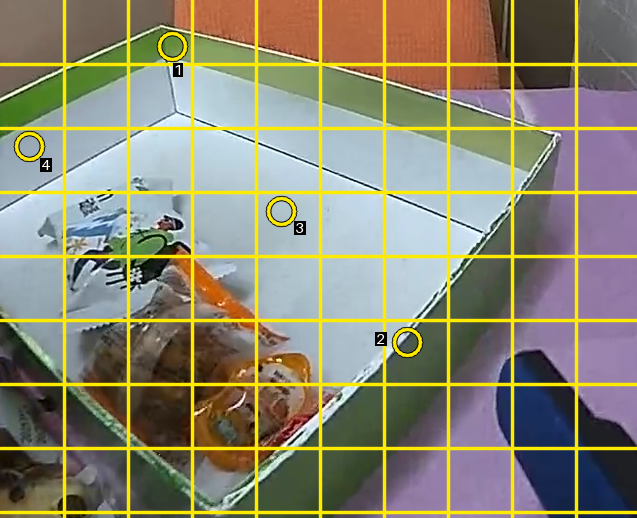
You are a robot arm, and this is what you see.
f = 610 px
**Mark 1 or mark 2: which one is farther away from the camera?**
Mark 1.

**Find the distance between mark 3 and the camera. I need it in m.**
0.327 meters.

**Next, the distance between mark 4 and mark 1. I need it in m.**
0.119 meters.

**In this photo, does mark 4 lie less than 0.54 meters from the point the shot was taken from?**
Yes.

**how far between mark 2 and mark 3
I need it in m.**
0.170 meters.

